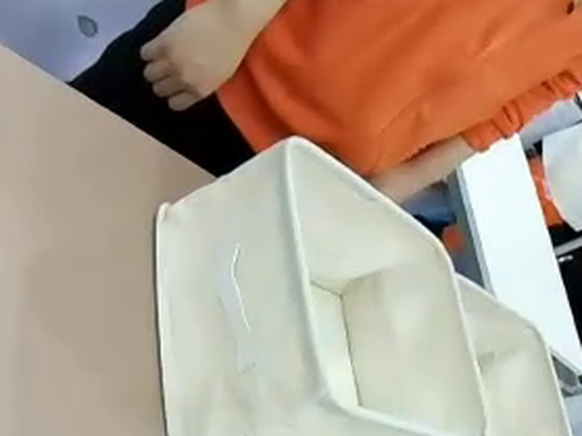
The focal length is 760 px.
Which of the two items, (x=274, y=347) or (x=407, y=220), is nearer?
(x=274, y=347)

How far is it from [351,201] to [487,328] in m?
0.36

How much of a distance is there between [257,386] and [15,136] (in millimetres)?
247

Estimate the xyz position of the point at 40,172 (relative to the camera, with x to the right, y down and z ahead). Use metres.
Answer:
(-0.181, -0.035, 0.528)

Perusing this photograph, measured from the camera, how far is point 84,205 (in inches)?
21.65

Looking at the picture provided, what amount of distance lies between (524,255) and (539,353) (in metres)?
0.66

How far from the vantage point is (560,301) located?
1.69 metres

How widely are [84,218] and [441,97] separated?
0.46 metres

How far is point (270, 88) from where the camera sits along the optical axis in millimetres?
859

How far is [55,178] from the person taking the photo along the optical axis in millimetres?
537

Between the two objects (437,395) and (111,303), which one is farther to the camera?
(437,395)

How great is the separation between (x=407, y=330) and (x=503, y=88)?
0.30 m

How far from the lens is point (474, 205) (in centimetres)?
141.6

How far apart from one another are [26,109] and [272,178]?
0.19 metres

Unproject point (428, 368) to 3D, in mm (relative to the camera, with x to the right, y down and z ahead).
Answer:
(133, 146, 717)

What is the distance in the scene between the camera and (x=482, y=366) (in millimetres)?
977

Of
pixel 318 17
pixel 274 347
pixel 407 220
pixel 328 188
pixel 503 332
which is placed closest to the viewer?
pixel 274 347

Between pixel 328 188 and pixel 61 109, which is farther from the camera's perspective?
pixel 328 188

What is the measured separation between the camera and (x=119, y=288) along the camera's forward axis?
545mm

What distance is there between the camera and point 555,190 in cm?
202.6

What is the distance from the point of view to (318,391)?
18.18 inches

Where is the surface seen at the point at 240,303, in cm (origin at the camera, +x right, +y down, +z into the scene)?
(-3.5, 5.9, 52.1)

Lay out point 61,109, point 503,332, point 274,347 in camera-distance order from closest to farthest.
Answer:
1. point 274,347
2. point 61,109
3. point 503,332
